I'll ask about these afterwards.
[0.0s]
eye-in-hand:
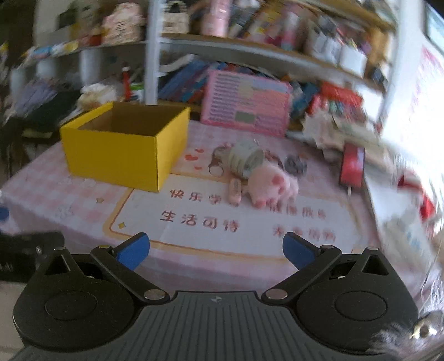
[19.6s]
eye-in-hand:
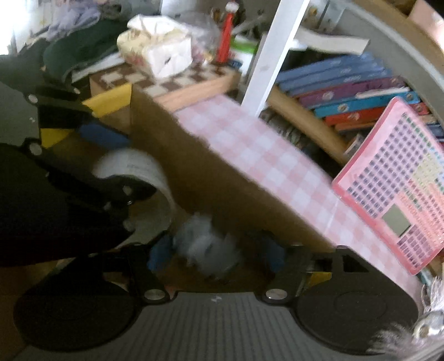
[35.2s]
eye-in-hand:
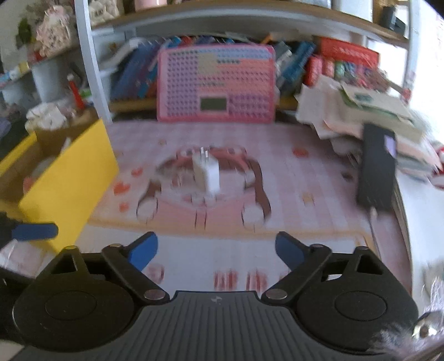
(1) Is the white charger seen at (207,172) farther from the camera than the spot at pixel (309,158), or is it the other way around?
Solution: The spot at pixel (309,158).
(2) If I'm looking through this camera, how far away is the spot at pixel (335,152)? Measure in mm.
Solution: 406 millimetres.
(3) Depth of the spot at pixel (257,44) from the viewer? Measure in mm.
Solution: 443 millimetres.
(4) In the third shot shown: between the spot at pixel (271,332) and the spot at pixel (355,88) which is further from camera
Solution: The spot at pixel (355,88).
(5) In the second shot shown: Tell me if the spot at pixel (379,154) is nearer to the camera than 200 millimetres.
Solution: No.
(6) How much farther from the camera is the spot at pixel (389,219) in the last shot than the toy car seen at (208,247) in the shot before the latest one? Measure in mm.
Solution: 136 millimetres.
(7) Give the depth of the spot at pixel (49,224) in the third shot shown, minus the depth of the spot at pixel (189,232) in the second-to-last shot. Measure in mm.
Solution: 35 millimetres.
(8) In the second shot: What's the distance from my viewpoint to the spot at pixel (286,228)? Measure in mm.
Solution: 140 millimetres.
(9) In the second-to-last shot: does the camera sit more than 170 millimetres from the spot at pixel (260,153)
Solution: Yes.
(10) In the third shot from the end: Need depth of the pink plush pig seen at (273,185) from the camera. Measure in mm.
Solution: 367 millimetres.
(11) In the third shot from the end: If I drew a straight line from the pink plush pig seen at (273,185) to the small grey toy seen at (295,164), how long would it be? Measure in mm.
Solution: 161 millimetres.
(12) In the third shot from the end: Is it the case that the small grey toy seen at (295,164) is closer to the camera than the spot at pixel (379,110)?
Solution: Yes.
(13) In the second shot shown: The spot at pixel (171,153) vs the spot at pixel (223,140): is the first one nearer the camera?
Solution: Yes.
